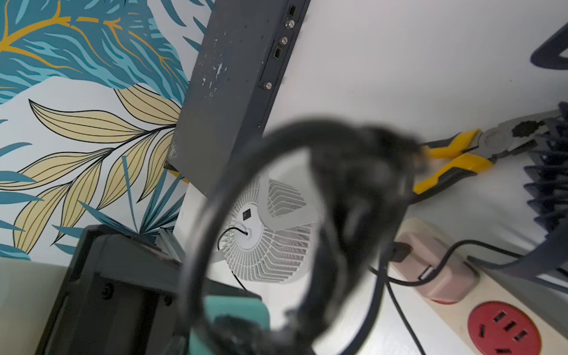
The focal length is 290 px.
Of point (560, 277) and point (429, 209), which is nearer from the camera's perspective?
point (560, 277)

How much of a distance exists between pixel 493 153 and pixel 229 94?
39.1 centimetres

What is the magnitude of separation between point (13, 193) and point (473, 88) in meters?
0.75

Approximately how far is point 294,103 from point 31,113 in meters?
0.50

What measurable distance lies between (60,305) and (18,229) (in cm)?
59.8

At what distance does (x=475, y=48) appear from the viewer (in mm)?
299

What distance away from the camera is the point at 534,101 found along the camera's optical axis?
261 mm

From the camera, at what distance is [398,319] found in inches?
11.33

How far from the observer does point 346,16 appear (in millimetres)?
420

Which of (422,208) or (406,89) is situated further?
(406,89)

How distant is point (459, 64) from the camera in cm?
30.5

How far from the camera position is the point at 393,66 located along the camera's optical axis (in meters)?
0.35

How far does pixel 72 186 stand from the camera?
0.57 m

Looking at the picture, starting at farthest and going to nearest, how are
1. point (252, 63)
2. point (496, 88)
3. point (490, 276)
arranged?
point (252, 63) > point (496, 88) > point (490, 276)

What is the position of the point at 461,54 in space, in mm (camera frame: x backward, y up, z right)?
(-305, 106, 161)

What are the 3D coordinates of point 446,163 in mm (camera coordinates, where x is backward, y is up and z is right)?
(-290, 11, 143)

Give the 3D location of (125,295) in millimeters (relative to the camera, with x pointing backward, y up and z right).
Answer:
(-144, -60, -86)

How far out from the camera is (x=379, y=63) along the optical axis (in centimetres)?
36.6

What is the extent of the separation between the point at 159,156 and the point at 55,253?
0.31 metres

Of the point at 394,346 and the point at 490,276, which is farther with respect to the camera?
the point at 394,346

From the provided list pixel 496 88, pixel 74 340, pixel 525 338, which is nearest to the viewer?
pixel 74 340

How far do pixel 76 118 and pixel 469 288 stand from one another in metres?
0.67

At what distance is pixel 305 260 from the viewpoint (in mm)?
360
